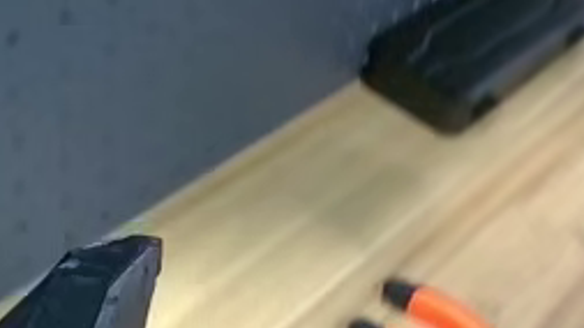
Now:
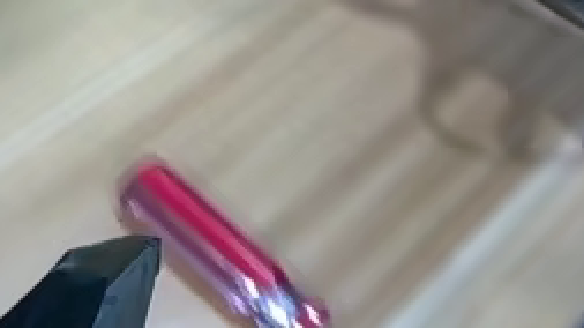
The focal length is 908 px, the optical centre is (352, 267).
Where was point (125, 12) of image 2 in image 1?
out of view
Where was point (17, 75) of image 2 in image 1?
out of view
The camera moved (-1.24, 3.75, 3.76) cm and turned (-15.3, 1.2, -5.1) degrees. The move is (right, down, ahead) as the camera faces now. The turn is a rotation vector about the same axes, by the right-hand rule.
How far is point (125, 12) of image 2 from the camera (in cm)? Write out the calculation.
Match in image 1: out of view, so can't triangulate
Depth ≈ 37.6 cm
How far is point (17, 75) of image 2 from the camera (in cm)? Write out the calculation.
Match in image 1: out of view, so can't triangulate
Depth ≈ 35.0 cm
